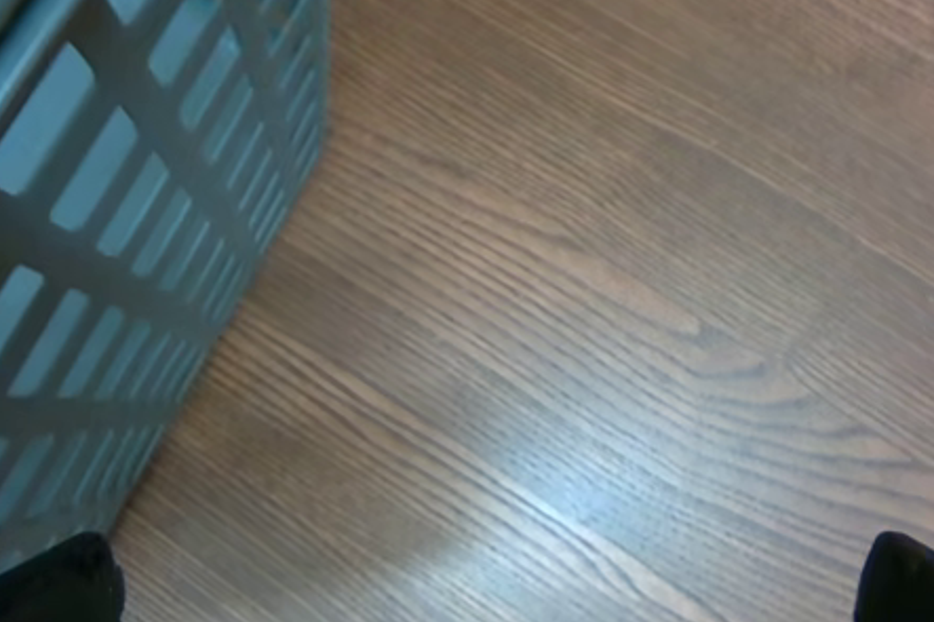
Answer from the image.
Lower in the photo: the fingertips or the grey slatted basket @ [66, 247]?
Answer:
the fingertips
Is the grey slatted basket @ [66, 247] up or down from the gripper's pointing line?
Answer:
up
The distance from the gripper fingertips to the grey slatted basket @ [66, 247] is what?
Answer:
approx. 98 millimetres
